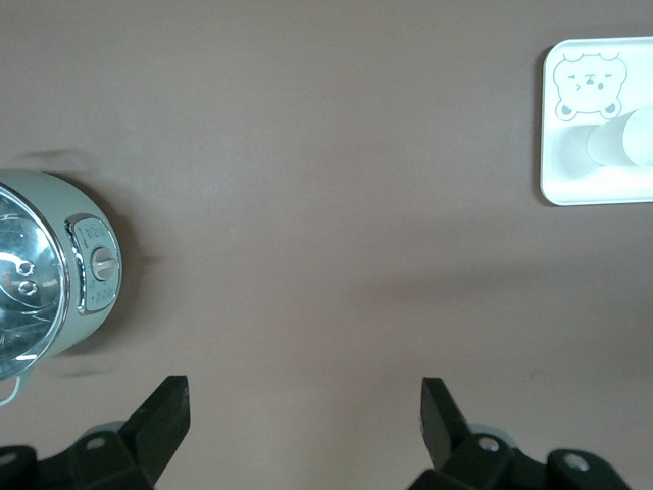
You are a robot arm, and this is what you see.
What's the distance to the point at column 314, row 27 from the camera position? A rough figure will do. 53 centimetres
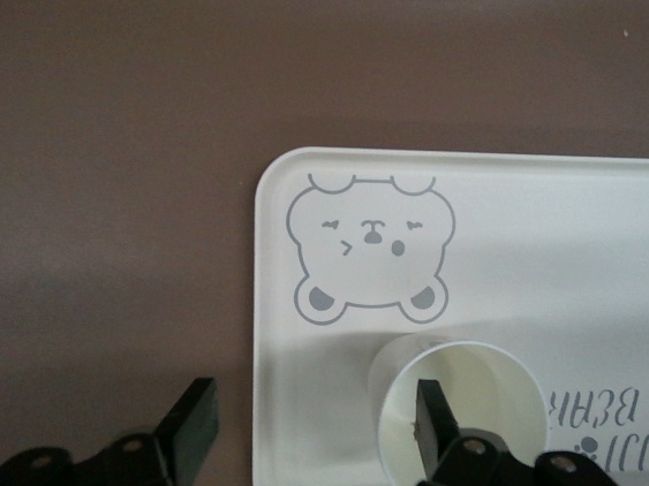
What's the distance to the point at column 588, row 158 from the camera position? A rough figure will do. 27 centimetres
